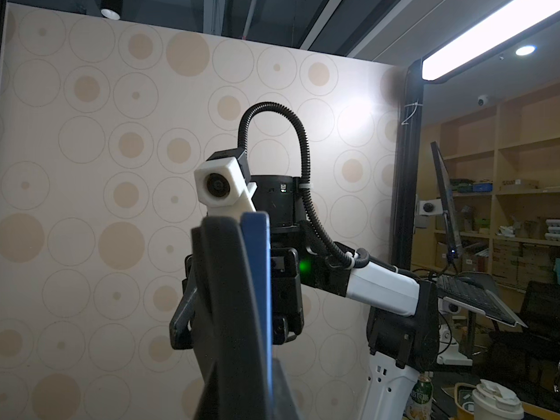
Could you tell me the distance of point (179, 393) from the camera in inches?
28.14

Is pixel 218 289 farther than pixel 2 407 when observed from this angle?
No

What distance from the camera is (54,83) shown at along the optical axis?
63.8cm

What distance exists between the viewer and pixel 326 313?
809mm

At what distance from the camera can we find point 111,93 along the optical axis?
0.669 metres

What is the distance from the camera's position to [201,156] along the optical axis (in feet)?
2.372

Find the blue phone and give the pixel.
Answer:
(257,282)

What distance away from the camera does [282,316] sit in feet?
0.840

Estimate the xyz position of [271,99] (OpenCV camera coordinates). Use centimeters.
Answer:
(-2.6, -26.3, 76.4)

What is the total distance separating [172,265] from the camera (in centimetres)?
70.9

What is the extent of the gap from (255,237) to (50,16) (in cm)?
87.4

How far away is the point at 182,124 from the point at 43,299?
0.496 m

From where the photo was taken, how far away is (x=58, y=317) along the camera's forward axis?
0.644 meters

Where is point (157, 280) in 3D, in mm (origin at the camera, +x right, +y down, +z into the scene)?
(-297, 158, 700)

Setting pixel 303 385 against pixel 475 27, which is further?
pixel 303 385

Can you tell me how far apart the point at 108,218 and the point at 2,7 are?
19.78 inches

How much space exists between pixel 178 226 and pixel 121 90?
33.1cm
